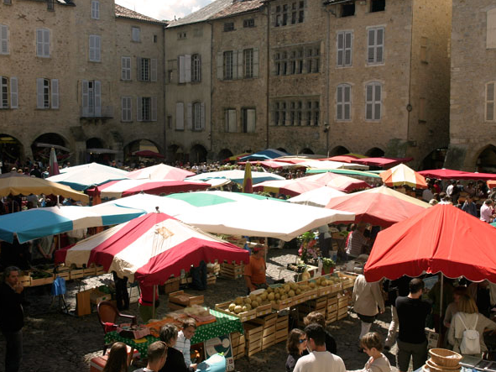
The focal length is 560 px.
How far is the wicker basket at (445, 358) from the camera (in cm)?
533.6
